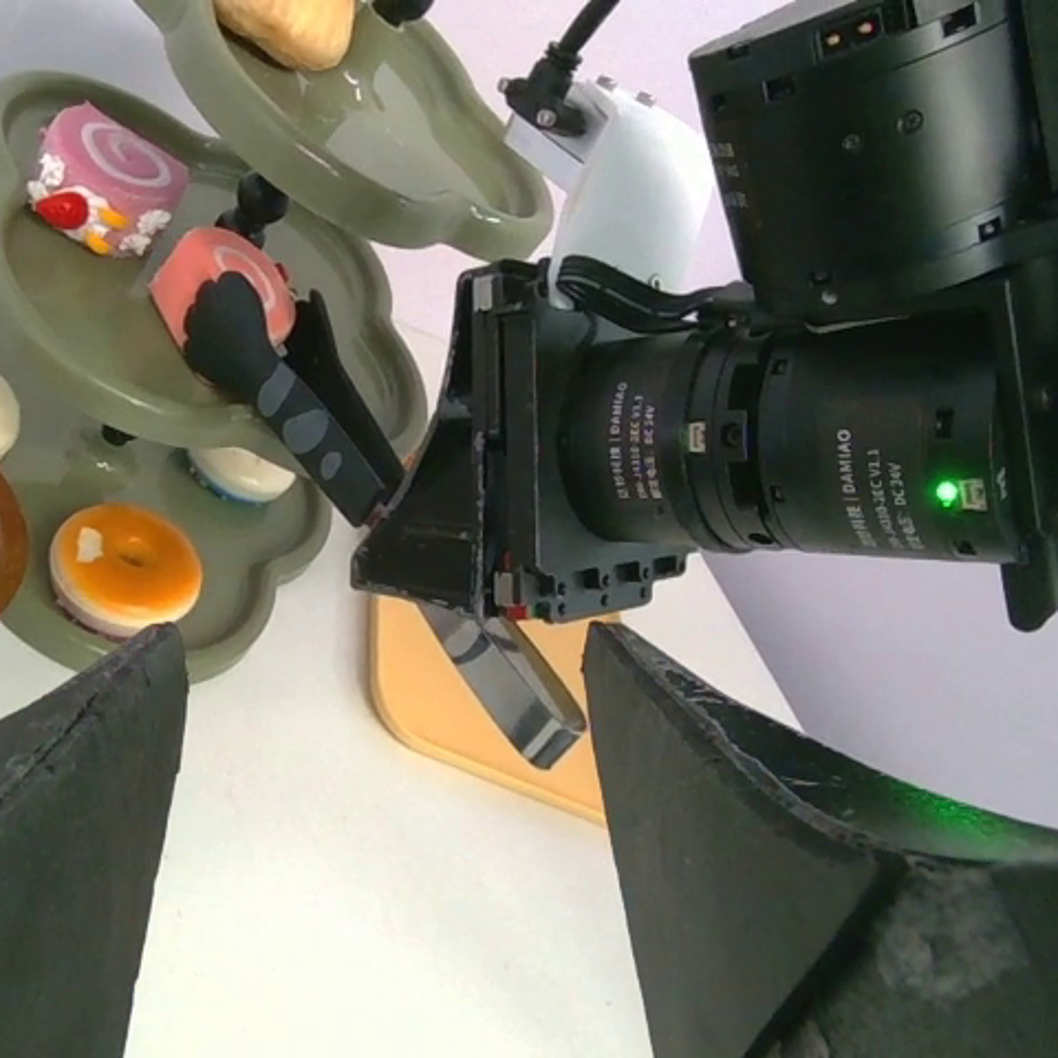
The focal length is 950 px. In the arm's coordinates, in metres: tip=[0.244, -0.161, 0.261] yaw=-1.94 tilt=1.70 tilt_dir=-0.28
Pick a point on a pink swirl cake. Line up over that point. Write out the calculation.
Pink swirl cake: at (106, 188)
Spot straight below the gripper: left of the image
Error right in the image ~ -0.072 m, ignoring height (the point only appears right of the landing spot because of the viewpoint)
Error up in the image ~ 0.259 m
Image right, in the arm's axes = (cos(yaw), sin(yaw)) = (cos(-1.94), sin(-1.94)) = (-0.361, -0.933)
Image up, in the arm's axes = (-sin(yaw), cos(yaw)) = (0.933, -0.361)
Move = error right * image right + error up * image up = -0.072 * (-0.361, -0.933) + 0.259 * (0.933, -0.361) = (0.268, -0.026) m
New position = tip + move = (0.244, -0.161) + (0.268, -0.026) = (0.512, -0.187) m
Length of the move = sqrt(0.268**2 + (-0.026)**2) = 0.269 m
Lined up to begin with (within 0.02 m)? 0.269 >= 0.02, so no
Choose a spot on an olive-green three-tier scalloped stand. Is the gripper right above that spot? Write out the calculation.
Olive-green three-tier scalloped stand: at (366, 164)
Spot straight below the gripper: left of the image
Error right in the image ~ -0.001 m
Error up in the image ~ 0.228 m
Image right, in the arm's axes = (cos(yaw), sin(yaw)) = (cos(-1.94), sin(-1.94)) = (-0.361, -0.933)
Image up, in the arm's axes = (-sin(yaw), cos(yaw)) = (0.933, -0.361)
Move = error right * image right + error up * image up = -0.001 * (-0.361, -0.933) + 0.228 * (0.933, -0.361) = (0.213, -0.081) m
New position = tip + move = (0.244, -0.161) + (0.213, -0.081) = (0.457, -0.242) m
Length of the move = sqrt(0.213**2 + (-0.081)**2) = 0.228 m
Lined up (within 0.02 m)? 0.228 >= 0.02, so no
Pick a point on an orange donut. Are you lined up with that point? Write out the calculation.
Orange donut: at (126, 563)
Spot straight below the gripper: left of the image
Error right in the image ~ 0.007 m
Error up in the image ~ 0.213 m
Image right, in the arm's axes = (cos(yaw), sin(yaw)) = (cos(-1.94), sin(-1.94)) = (-0.361, -0.933)
Image up, in the arm's axes = (-sin(yaw), cos(yaw)) = (0.933, -0.361)
Move = error right * image right + error up * image up = 0.007 * (-0.361, -0.933) + 0.213 * (0.933, -0.361) = (0.196, -0.083) m
New position = tip + move = (0.244, -0.161) + (0.196, -0.083) = (0.440, -0.244) m
Length of the move = sqrt(0.196**2 + (-0.083)**2) = 0.213 m
Lined up (within 0.02 m)? 0.213 >= 0.02, so no
